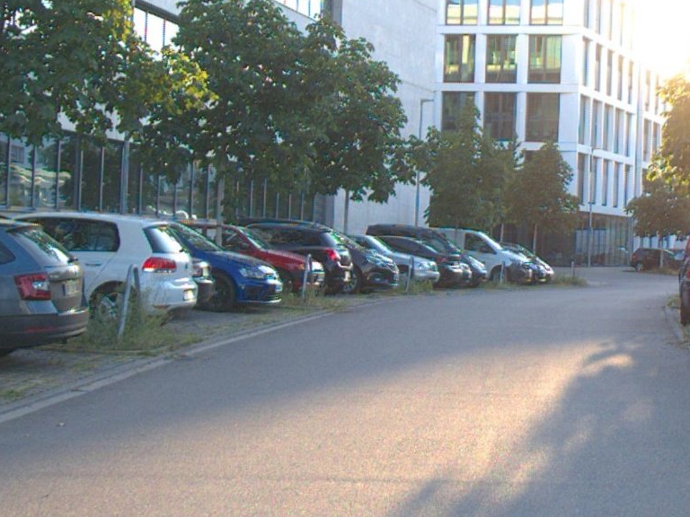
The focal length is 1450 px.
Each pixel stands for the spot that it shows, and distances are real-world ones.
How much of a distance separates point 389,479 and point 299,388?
4.78m

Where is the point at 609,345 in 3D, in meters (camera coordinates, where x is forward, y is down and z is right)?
(18.04, 1.04, 3.32)

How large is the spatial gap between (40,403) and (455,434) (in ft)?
12.3

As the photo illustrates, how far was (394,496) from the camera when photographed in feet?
26.4

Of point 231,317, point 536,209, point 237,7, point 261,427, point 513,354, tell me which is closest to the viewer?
point 261,427

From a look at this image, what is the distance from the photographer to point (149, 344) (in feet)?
54.7

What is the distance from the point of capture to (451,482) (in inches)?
334

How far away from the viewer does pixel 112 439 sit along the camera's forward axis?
10128mm

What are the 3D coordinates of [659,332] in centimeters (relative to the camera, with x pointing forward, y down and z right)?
(2038, 101, 447)

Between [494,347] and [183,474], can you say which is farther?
[494,347]

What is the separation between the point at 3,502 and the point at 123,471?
1146mm

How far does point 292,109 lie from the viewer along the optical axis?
27976mm

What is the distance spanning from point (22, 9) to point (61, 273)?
3.98 meters

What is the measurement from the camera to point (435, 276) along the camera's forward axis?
1569 inches

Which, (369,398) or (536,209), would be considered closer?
(369,398)

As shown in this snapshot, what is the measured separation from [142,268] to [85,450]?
8867mm

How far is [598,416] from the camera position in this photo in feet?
37.1

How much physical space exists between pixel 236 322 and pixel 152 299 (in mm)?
3909

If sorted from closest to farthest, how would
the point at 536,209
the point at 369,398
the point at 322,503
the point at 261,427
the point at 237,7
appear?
the point at 322,503, the point at 261,427, the point at 369,398, the point at 237,7, the point at 536,209

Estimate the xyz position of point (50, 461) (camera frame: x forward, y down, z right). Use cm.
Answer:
(919, 120, -181)

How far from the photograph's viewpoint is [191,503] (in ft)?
25.6

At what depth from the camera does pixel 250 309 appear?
82.5 ft

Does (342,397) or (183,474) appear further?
(342,397)
